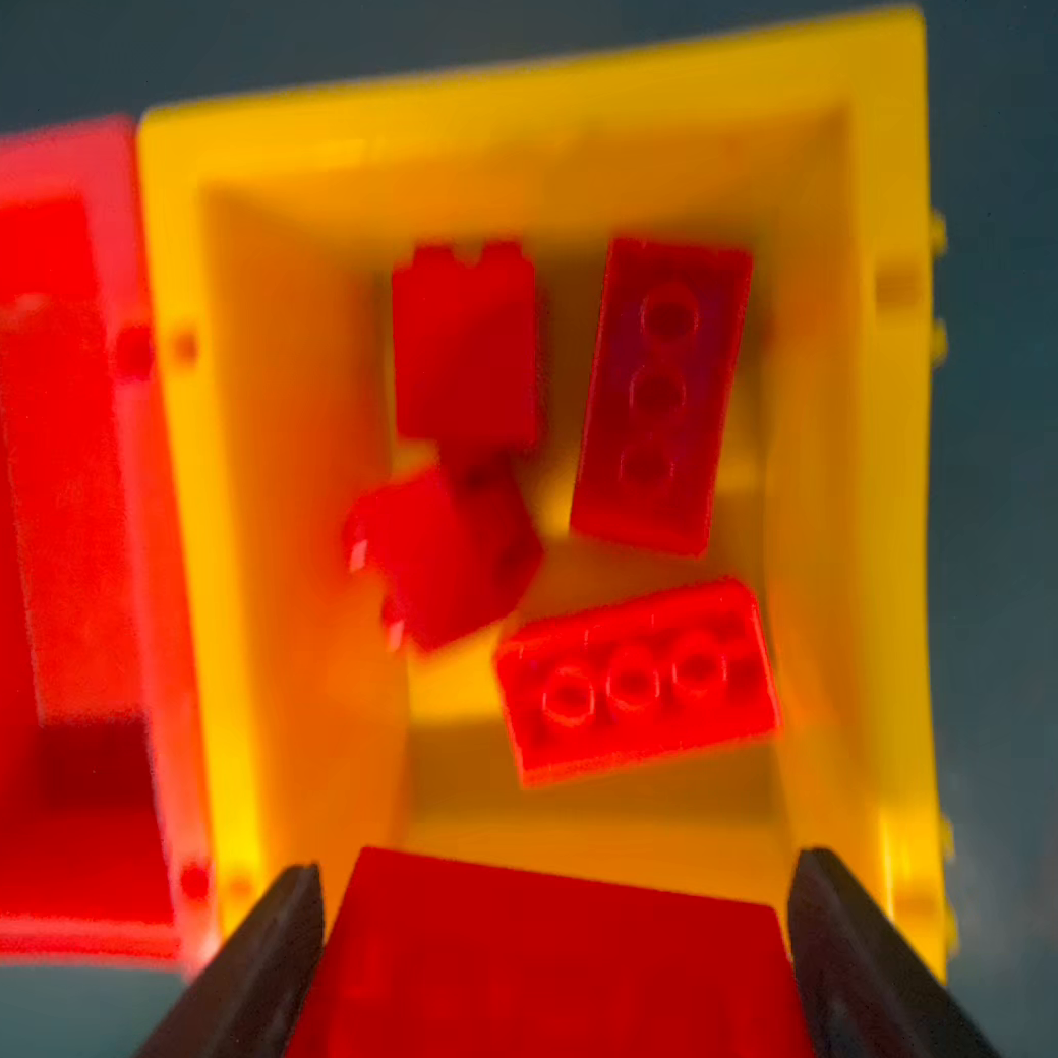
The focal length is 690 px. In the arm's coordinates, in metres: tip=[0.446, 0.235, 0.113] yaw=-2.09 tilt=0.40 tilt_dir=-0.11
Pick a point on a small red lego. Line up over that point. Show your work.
Small red lego: pixel (437, 531)
Going straight down, the gripper lands at: (514, 908)
Offset right in the picture: about -0.023 m
Offset up in the picture: about 0.044 m
Picture right, in the arm's axes = (cos(yaw), sin(yaw)) = (cos(-2.09), sin(-2.09)) = (-0.496, -0.868)
Picture up, in the arm's axes = (-sin(yaw), cos(yaw)) = (0.868, -0.496)
Move = offset right * picture right + offset up * picture up = -0.023 * (-0.496, -0.868) + 0.044 * (0.868, -0.496) = (0.050, -0.002) m
New position = tip + move = (0.446, 0.235) + (0.050, -0.002) = (0.496, 0.233) m
Distance to move = sqrt(0.050^2 + (-0.002)^2) = 0.050 m
Lined up to begin with (within 0.02 m)? 0.050 >= 0.02, so no
